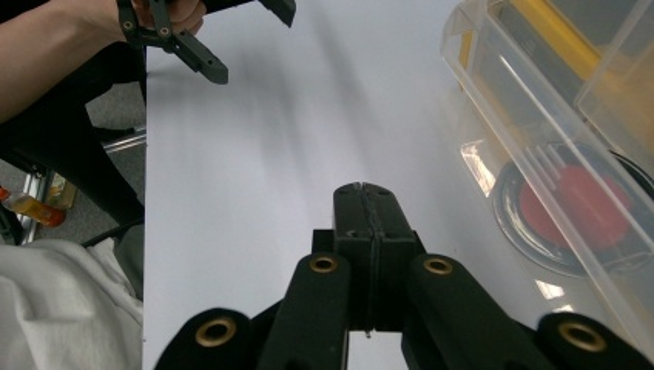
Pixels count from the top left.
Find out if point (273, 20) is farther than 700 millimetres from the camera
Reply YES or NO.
NO
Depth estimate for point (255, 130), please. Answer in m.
0.352
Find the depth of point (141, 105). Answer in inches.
49.7
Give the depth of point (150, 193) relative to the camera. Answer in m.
0.331
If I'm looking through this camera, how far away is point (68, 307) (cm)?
32.7
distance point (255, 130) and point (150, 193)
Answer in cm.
12.1
